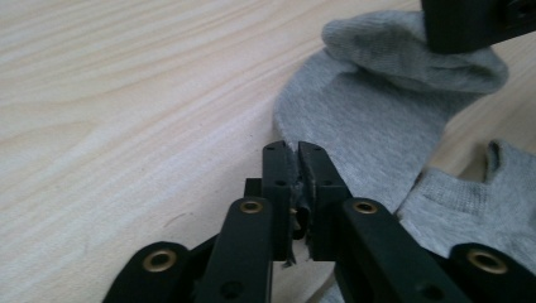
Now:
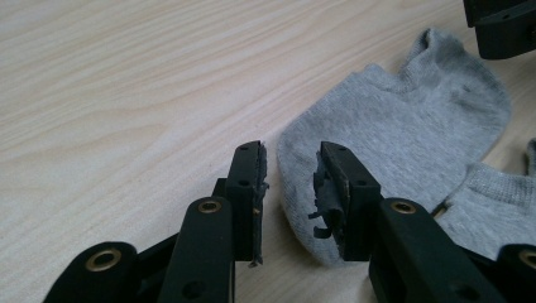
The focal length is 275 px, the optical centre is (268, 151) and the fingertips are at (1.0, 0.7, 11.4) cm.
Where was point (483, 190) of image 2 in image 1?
[437, 197]
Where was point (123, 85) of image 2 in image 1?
[50, 74]
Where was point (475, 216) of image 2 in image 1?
[426, 230]
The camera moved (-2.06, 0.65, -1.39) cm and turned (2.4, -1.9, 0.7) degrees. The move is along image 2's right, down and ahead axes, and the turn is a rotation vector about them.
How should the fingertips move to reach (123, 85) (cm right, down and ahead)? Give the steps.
Same point in image 1: (50, 74)
Lens distortion: small
Without the rotation = (50, 74) rotated by (-2.4, 1.9, -0.7) degrees = (66, 91)
Disparity in x = 66 - 123 = -57 px
Pixels from centre = 66 - 268 = -202 px
Depth = (focal length · move right - pixels from centre · move ahead) / disparity = (275 · (-2.06) - (-202) · (-1.39)) / (-57) = (-566.5 - 280.78) / (-57) = -847.28 / (-57) = 14.9 cm
Right of the camera = (x - centre x) · depth / focal length = (123 - 268) · 14.9 / 275 = -7.9 cm
Down from the camera = (y - centre y) · depth / focal length = (85 - 151) · 14.9 / 275 = -3.6 cm
From the fingertips = (right, down, depth) - fingertips = (-7.9, -3.6, 14.9) - (1.0, 0.7, 11.4) = (-8.9, -4.3, 3.5) cm
Would closing now pinch that exact spot? no
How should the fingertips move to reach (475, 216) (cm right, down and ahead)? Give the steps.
Same point in image 1: (426, 230)
Lens distortion: small
Without the rotation = (426, 230) rotated by (-2.4, 1.9, -0.7) degrees = (442, 242)
Disparity in x = 442 - 475 = -33 px
Pixels from centre = 442 - 268 = 174 px
Depth = (focal length · move right - pixels from centre · move ahead) / disparity = (275 · (-2.06) - 174 · (-1.39)) / (-33) = (-566.5 - (-241.86)) / (-33) = -324.64 / (-33) = 9.8 cm
Right of the camera = (x - centre x) · depth / focal length = (475 - 268) · 9.8 / 275 = 7.4 cm
Down from the camera = (y - centre y) · depth / focal length = (216 - 151) · 9.8 / 275 = 2.3 cm
From the fingertips = (right, down, depth) - fingertips = (7.4, 2.3, 9.8) - (1.0, 0.7, 11.4) = (6.4, 1.6, -1.6) cm
Would closing now pinch that exact spot? no
